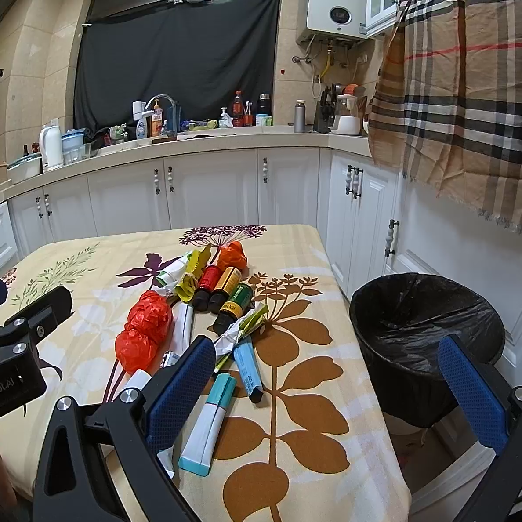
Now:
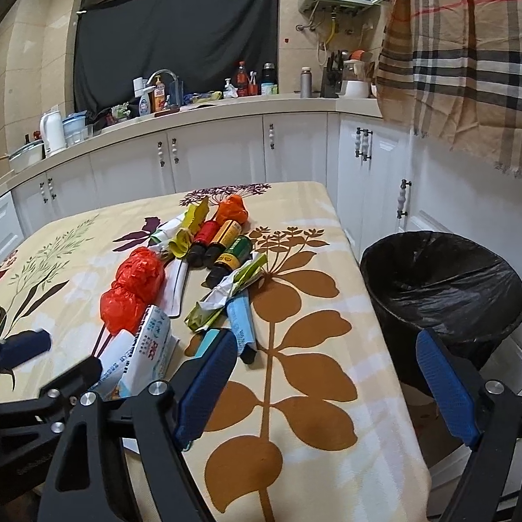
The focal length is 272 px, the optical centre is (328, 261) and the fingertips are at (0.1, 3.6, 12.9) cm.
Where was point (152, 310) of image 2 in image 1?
[169, 356]
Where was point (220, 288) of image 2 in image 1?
[227, 335]
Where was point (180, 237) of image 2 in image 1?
[186, 281]
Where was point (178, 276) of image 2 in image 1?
[186, 319]
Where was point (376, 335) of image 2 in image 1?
[365, 379]
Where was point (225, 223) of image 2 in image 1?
[226, 270]
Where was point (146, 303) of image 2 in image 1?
[157, 345]
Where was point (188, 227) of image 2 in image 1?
[193, 272]
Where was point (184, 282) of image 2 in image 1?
[191, 325]
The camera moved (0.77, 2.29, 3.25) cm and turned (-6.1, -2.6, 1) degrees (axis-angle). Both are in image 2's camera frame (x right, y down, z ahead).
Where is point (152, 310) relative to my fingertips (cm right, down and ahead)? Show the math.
Match in image 1: (169, 356)
Lens distortion: noticeable, but triangulation still works here
With the camera's turn undone = (169, 356) rotated by (6.1, 2.6, -1) degrees = (191, 325)
Shift in x = 191 - 152 = 39 px
Pixels from centre = 191 - 328 = -137 px
Depth = (focal length × move right - pixels from centre × move ahead) / shift = (272 × 0.77 - (-137) × 3.25) / 39 = (209.44 - (-445.25)) / 39 = 654.69 / 39 = 16.8 cm
Right of the camera ≈ -13.0 cm
Down from the camera ≈ 3.6 cm
From the fingertips = (right, down, depth) - fingertips = (-13.0, 3.6, 16.8) - (0.1, 3.6, 12.9) = (-13.1, 0.0, 3.9) cm
Would closing now pinch that exact spot? no
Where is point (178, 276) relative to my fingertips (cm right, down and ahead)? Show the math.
Match in image 1: (186, 319)
Lens distortion: noticeable, but triangulation still works here
With the camera's turn undone = (186, 319) rotated by (6.1, 2.6, -1) degrees = (204, 291)
Shift in x = 204 - 178 = 26 px
Pixels from centre = 204 - 328 = -124 px
Depth = (focal length × move right - pixels from centre × move ahead) / shift = (272 × 0.77 - (-124) × 3.25) / 26 = (209.44 - (-403)) / 26 = 612.44 / 26 = 23.6 cm
Right of the camera ≈ -14.6 cm
Down from the camera ≈ 1.4 cm
From the fingertips = (right, down, depth) - fingertips = (-14.6, 1.4, 23.6) - (0.1, 3.6, 12.9) = (-14.7, -2.2, 10.7) cm
Would closing now pinch that exact spot? no
